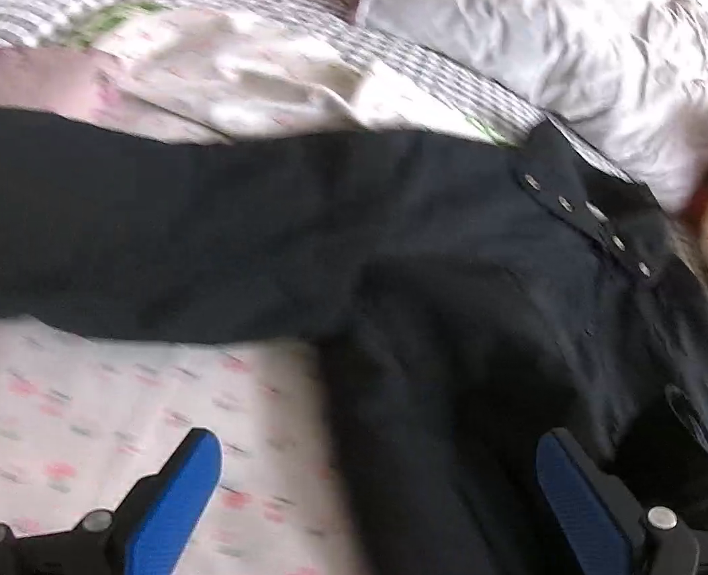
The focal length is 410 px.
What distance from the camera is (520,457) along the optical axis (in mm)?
238

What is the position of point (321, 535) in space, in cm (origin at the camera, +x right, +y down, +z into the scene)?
(-2.1, 14.1, 20.8)

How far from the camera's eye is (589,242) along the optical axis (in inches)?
16.56

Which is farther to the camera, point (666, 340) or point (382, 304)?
point (666, 340)

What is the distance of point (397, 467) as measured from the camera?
0.219m

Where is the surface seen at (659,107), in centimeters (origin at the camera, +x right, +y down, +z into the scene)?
(58.7, -37.7, 59.8)

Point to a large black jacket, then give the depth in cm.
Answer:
(461, 301), 30.0 cm

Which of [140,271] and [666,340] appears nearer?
[140,271]

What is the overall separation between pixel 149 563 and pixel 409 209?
12.00 inches

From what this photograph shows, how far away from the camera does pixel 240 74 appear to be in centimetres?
38.1

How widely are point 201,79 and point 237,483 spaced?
1.234 ft

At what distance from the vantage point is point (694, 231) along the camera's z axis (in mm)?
673

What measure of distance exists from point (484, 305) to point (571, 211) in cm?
20.5

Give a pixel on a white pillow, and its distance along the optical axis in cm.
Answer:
(528, 20), 54.8 cm

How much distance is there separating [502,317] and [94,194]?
321 millimetres

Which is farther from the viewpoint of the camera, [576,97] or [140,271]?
[576,97]

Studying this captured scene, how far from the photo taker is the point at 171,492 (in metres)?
0.077

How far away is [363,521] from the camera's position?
0.204 metres

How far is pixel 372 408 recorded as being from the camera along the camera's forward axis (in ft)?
0.778
